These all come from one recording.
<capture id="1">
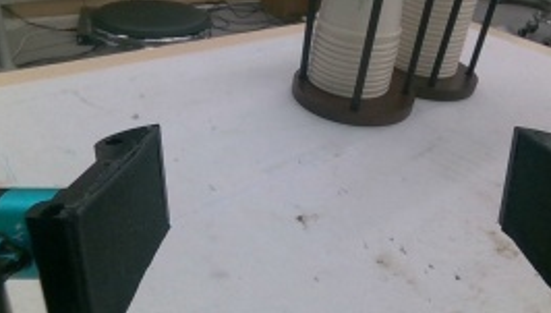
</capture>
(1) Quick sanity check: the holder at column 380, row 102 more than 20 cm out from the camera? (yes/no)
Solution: Yes
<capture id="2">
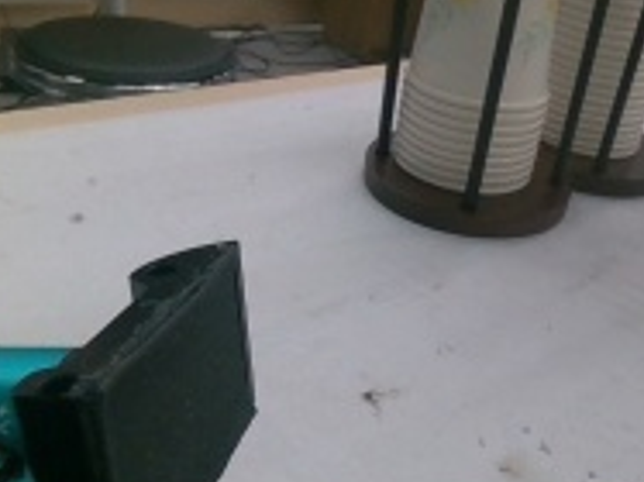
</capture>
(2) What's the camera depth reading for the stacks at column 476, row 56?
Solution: 32.6 cm
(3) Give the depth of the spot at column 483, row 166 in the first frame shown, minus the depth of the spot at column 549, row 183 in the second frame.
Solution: -5.6 cm
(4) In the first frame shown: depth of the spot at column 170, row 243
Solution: 23.2 cm
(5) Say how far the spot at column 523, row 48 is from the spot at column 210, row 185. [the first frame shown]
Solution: 51.1 cm
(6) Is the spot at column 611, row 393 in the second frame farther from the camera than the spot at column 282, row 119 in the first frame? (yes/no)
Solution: No
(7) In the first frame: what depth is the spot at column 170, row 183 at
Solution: 27.4 cm
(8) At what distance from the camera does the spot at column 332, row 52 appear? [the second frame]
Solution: 284.7 cm
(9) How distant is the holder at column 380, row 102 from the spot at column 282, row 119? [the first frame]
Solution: 8.5 cm
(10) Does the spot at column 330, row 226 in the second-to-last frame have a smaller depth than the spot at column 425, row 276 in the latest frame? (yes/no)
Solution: Yes
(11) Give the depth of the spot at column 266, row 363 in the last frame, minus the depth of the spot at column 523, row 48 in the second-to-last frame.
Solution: -32.9 cm
